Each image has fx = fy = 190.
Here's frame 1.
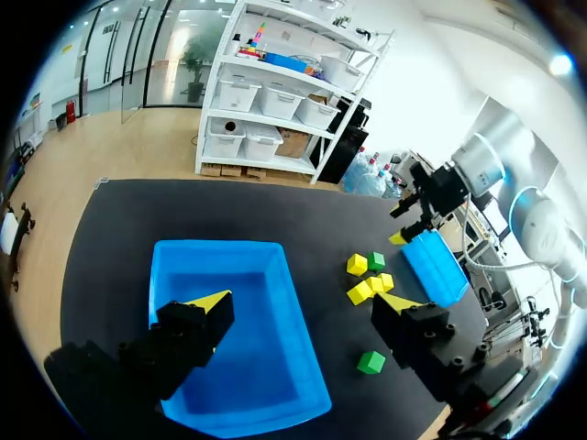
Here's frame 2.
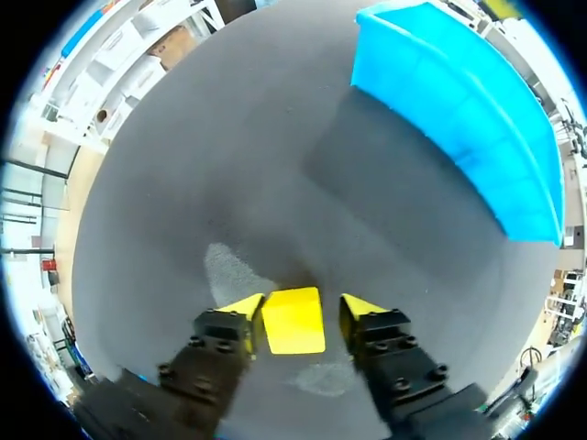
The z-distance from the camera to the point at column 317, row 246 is 12.2 cm.
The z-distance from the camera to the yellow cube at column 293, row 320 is 9.0 cm.
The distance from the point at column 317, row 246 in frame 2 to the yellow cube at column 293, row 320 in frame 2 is 4.9 cm.
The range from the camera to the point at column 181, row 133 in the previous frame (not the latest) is 163.4 cm.
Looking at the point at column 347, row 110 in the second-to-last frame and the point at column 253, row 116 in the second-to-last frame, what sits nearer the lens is the point at column 253, row 116 in the second-to-last frame.
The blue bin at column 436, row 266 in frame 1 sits 40.0 cm from the camera.
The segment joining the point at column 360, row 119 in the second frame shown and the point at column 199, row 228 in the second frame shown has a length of 14.4 cm.
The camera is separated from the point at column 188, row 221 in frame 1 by 29.8 cm.
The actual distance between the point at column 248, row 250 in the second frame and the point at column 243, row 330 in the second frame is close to 6.0 cm.
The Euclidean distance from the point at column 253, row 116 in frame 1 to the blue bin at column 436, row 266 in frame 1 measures 136.0 cm.
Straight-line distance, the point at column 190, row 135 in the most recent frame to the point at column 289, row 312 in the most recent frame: 15.5 cm.
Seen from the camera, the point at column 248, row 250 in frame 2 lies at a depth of 12.3 cm.
